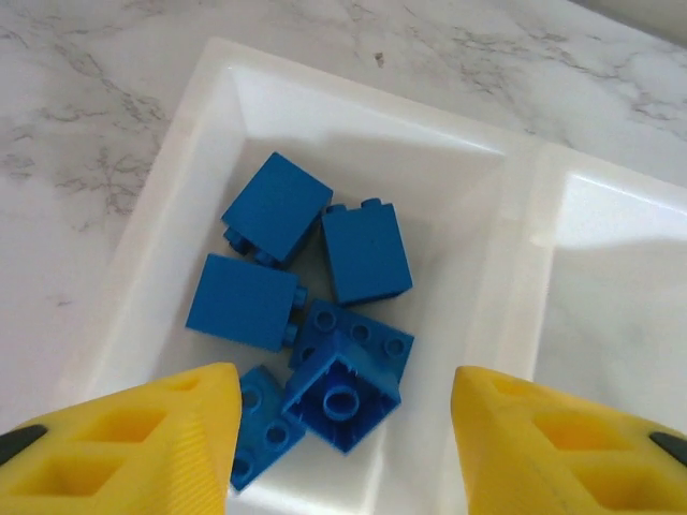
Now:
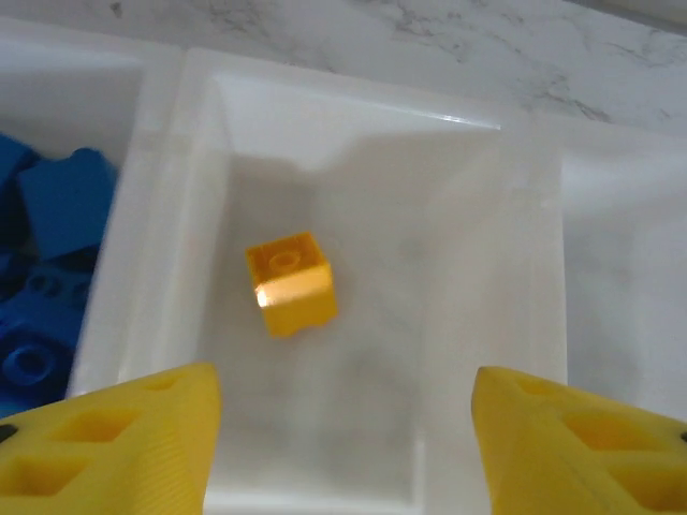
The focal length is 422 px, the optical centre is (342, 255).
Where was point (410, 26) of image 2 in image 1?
[647, 108]
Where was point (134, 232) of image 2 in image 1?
[502, 315]
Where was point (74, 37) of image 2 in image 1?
[449, 119]
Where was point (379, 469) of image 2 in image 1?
out of view
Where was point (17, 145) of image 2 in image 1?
[326, 190]
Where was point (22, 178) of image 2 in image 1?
[324, 222]
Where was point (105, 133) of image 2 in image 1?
[399, 189]
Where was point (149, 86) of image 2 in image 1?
[514, 175]
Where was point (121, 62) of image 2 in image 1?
[487, 148]
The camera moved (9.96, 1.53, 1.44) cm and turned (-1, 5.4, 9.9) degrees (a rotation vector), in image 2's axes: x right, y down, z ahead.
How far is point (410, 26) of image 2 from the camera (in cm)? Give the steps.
Same point in image 1: (647, 108)
Lens distortion: small
Corrected for the turn = (647, 108) rotated by (1, -5.4, -9.9) degrees = (564, 64)
Shift in x = 564 − 410 = 154 px
Pixels from centre = 564 − 342 = 222 px
Depth = (focal length × move right − pixels from centre × move ahead) / shift = (422 × 9.96 − 222 × 1.44) / 154 = (4203.12 − 319.68) / 154 = 3883.44 / 154 = 25.2 cm
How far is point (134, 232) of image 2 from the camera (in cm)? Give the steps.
Same point in image 1: (502, 315)
Lens distortion: small
Corrected for the turn = (502, 315) rotated by (1, -5.4, -9.9) degrees = (465, 282)
Shift in x = 465 − 134 = 331 px
Pixels from centre = 465 − 342 = 123 px
Depth = (focal length × move right − pixels from centre × move ahead) / shift = (422 × 9.96 − 123 × 1.44) / 331 = (4203.12 − 177.12) / 331 = 4026 / 331 = 12.2 cm
